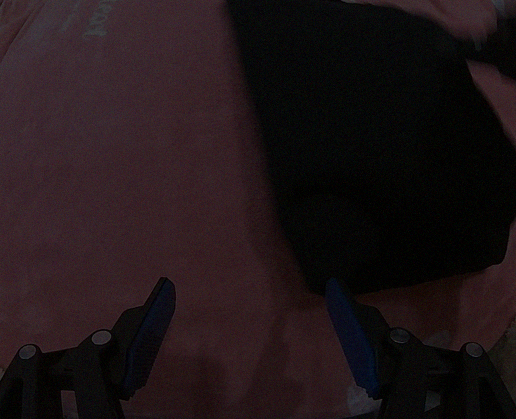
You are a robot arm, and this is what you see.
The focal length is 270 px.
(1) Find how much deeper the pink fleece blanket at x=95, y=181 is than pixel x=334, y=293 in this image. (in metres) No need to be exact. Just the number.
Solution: 0.07
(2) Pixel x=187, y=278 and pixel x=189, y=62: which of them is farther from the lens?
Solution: pixel x=189, y=62
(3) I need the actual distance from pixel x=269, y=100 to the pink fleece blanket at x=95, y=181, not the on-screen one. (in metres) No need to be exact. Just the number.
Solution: 0.14
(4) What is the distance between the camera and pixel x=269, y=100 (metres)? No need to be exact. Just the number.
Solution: 0.19
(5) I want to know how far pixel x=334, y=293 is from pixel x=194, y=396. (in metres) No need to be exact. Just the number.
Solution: 0.13
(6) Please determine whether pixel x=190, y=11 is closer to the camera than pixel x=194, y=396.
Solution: No.
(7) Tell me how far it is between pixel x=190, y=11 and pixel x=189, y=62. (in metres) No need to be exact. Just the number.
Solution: 0.08
